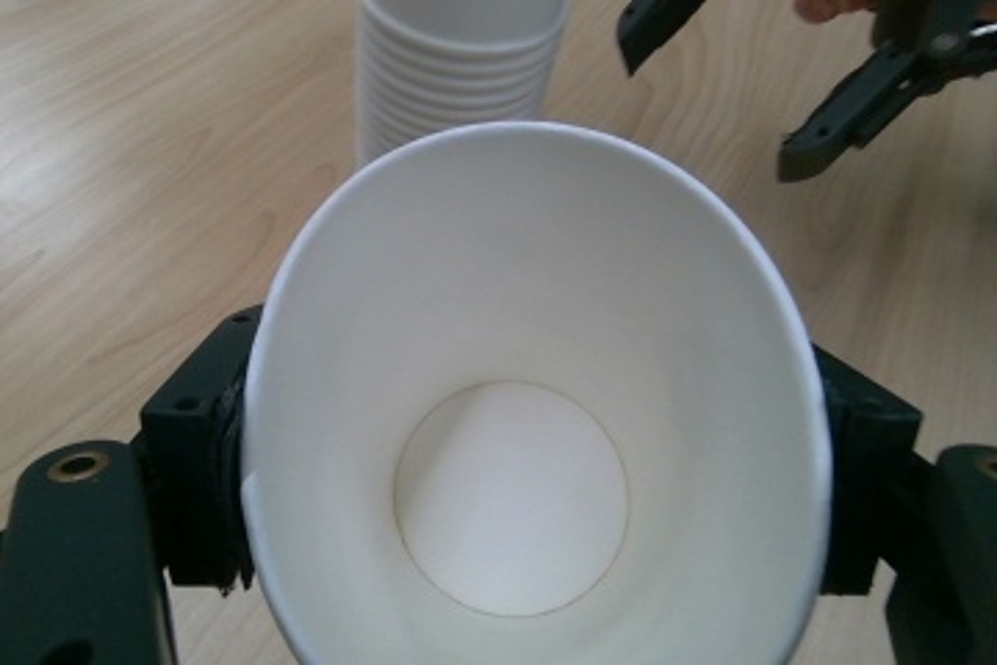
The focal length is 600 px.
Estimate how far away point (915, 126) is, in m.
0.367
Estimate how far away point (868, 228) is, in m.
0.310
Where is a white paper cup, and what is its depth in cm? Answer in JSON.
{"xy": [535, 489], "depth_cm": 11.4}
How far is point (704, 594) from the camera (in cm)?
7.4
